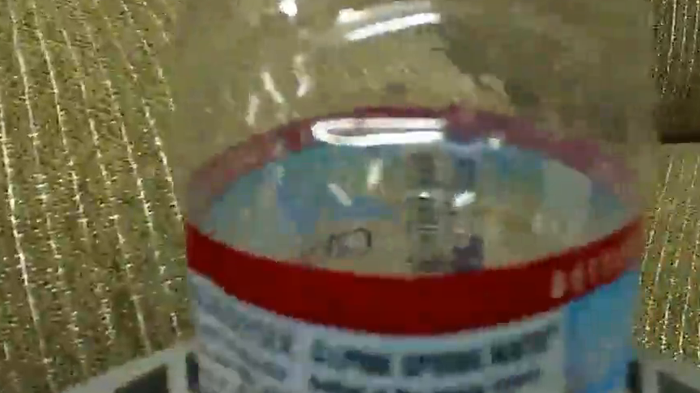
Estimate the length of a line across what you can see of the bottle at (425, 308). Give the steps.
Real size ~ 4.6 cm
Edges: (192, 308), (636, 308)
Size in pixels = 636 - 192 = 444 px
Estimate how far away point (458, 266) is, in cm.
6.8
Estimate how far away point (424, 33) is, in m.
0.07
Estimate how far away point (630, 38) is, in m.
0.08
